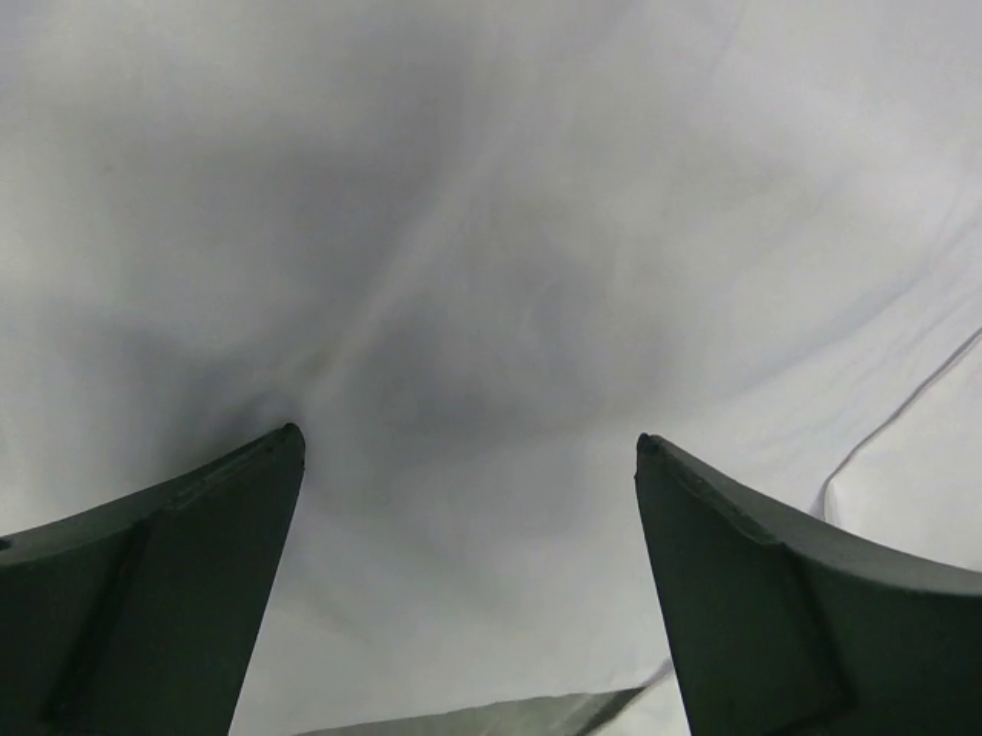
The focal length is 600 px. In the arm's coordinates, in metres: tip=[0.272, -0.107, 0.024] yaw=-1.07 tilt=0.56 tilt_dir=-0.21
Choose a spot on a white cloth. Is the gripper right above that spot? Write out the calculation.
White cloth: pixel (485, 241)
Spot straight below the gripper: (442, 408)
Offset right in the picture ~ 0.012 m
Offset up in the picture ~ 0.046 m
Picture right, in the arm's axes = (cos(yaw), sin(yaw)) = (cos(-1.07), sin(-1.07)) = (0.480, -0.877)
Picture up, in the arm's axes = (-sin(yaw), cos(yaw)) = (0.877, 0.480)
Move = offset right * picture right + offset up * picture up = 0.012 * (0.480, -0.877) + 0.046 * (0.877, 0.480) = (0.046, 0.012) m
New position = tip + move = (0.272, -0.107) + (0.046, 0.012) = (0.318, -0.095) m
Length of the move = sqrt(0.046**2 + 0.012**2) = 0.048 m
Lined up (within 0.02 m)? 0.048 >= 0.02, so no
